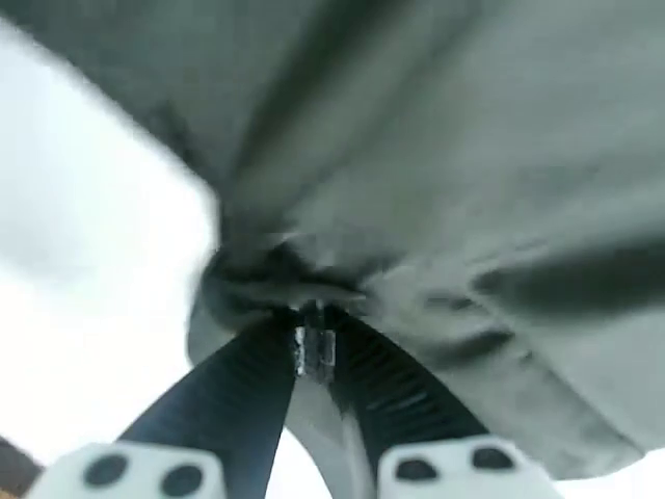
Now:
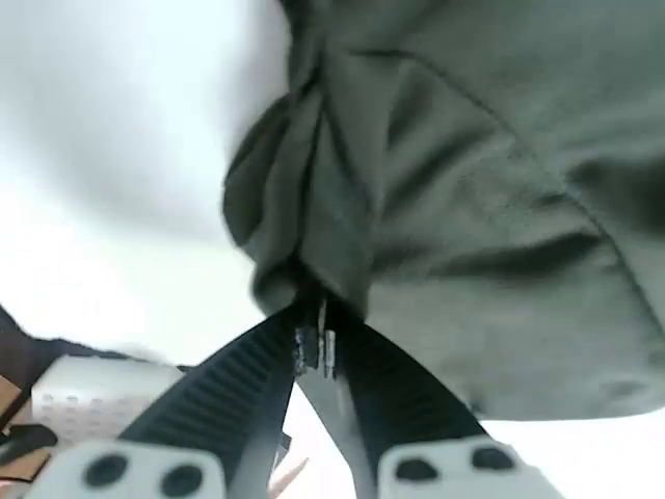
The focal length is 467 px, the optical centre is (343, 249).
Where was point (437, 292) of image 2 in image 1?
hidden
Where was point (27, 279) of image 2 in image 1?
[34, 421]
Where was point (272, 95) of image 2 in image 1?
[212, 249]
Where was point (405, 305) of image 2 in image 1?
hidden
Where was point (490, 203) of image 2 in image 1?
[425, 305]
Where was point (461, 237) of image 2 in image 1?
[407, 336]
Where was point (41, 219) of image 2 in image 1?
[36, 372]
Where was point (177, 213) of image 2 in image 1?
[152, 351]
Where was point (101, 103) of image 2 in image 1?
[68, 275]
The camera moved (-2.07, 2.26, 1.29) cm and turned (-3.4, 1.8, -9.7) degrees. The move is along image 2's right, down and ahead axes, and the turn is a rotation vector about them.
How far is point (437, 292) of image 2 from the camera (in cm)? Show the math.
Same point in image 1: hidden, so can't triangulate
Depth ≈ 13.3 cm
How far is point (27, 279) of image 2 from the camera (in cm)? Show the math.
Same point in image 1: (34, 421)
Lens distortion: small
With the camera's turn undone = (34, 421) rotated by (3.4, -1.8, 9.7) degrees = (-5, 338)
Shift in y = 338 - 279 = 59 px
Pixels from centre = 338 - 249 = 89 px
Depth = (focal length × move down - pixels from centre × move ahead) / shift = (467 × 2.26 - 89 × 1.29) / 59 = (1055.42 - 114.81) / 59 = 940.61 / 59 = 15.9 cm
